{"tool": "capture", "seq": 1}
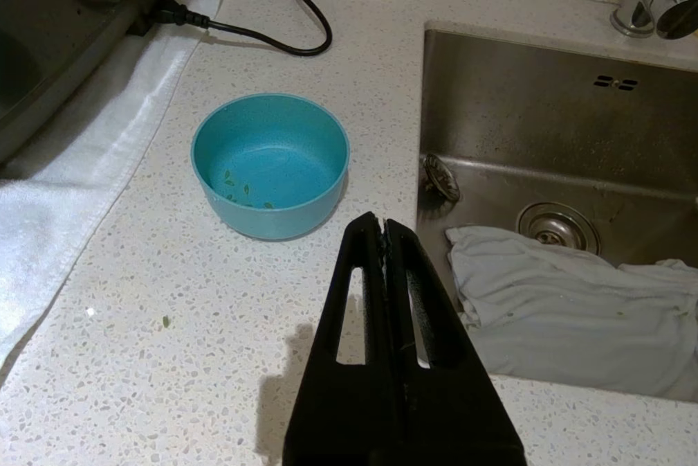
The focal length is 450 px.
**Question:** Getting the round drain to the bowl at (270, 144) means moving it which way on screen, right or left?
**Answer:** left

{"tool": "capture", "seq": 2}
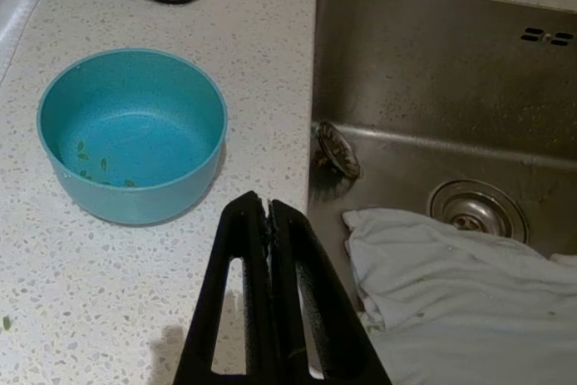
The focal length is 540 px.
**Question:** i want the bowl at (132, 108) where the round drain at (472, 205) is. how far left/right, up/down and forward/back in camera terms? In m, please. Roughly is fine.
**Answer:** right by 0.36, down by 0.05 and forward by 0.28

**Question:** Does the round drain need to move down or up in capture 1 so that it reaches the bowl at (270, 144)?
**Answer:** up

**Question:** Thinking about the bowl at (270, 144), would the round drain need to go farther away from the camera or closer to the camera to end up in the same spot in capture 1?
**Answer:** closer

